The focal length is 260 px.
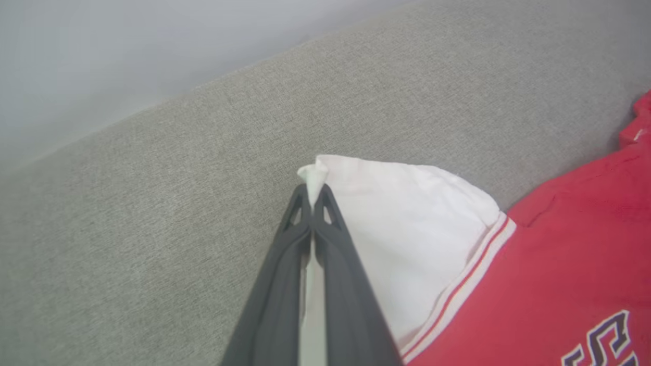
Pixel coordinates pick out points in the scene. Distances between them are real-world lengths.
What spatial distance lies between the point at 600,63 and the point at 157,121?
46.5 centimetres

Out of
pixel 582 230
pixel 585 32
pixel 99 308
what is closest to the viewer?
pixel 99 308

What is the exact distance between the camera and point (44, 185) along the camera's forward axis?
19.7 cm

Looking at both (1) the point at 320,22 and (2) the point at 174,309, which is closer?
(2) the point at 174,309

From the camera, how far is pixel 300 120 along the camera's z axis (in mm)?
219

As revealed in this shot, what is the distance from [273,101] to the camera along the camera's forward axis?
0.746 ft

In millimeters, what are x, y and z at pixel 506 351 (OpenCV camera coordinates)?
(116, 108, 161)

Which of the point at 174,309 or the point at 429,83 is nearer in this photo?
the point at 174,309

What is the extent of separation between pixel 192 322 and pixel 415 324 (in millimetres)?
143

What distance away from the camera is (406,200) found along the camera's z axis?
188 millimetres

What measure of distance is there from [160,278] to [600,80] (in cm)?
44.6

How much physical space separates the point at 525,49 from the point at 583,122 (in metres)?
0.097

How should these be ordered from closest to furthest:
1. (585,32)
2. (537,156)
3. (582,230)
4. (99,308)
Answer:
(99,308)
(582,230)
(537,156)
(585,32)

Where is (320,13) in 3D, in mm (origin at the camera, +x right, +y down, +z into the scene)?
(-9, -290, 419)

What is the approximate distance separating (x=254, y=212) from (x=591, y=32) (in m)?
0.435

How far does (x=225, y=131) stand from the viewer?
0.214 meters

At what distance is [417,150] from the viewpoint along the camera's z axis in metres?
0.210

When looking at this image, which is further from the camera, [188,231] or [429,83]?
[429,83]

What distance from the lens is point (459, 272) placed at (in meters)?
0.180

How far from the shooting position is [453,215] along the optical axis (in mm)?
188

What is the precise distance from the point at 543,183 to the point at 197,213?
0.274m

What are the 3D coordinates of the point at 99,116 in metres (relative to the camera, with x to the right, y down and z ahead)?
(-0.341, -0.100, 0.365)

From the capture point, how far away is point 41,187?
0.644 ft
